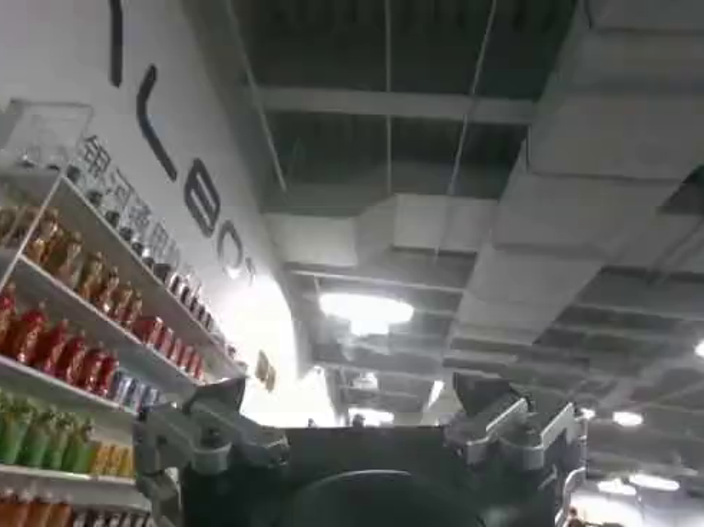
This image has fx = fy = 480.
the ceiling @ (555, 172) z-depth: 3.76 metres
